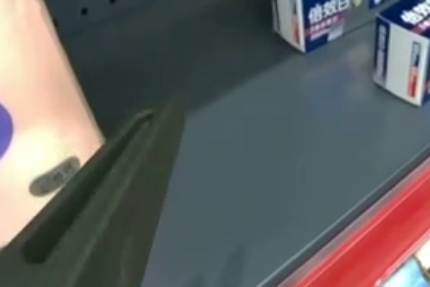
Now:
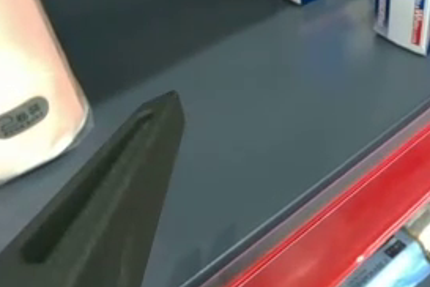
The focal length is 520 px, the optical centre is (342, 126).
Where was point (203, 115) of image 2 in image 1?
[218, 166]
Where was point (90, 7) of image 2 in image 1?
[109, 53]
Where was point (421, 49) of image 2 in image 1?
[416, 101]
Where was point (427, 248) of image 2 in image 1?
[424, 265]
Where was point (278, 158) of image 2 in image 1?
[286, 209]
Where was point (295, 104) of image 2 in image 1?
[301, 155]
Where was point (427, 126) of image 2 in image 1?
[422, 177]
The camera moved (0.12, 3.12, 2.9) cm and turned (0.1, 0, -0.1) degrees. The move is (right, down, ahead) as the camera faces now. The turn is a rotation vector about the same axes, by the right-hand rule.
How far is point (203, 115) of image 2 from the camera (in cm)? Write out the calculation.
Same point in image 1: (218, 166)
Lens distortion: small
Corrected for the turn = (218, 166) rotated by (-0.1, 0, 0.1) degrees = (218, 167)
Disparity in y = 167 - 115 = 52 px
Pixels from centre = 167 - 126 = 41 px
Depth = (focal length * move down - pixels from centre * move ahead) / disparity = (520 * 3.12 - 41 * 2.9) / 52 = (1622.4 - 118.9) / 52 = 1503.5 / 52 = 28.9 cm
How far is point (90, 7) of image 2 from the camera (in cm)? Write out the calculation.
Same point in image 1: (109, 53)
Lens distortion: small
Corrected for the turn = (109, 53) rotated by (-0.1, 0, 0.1) degrees = (109, 54)
Disparity in y = 54 - 7 = 47 px
Pixels from centre = 54 - 126 = -72 px
Depth = (focal length * move down - pixels from centre * move ahead) / disparity = (520 * 3.12 - (-72) * 2.9) / 47 = (1622.4 - (-208.8)) / 47 = 1831.2 / 47 = 39.0 cm
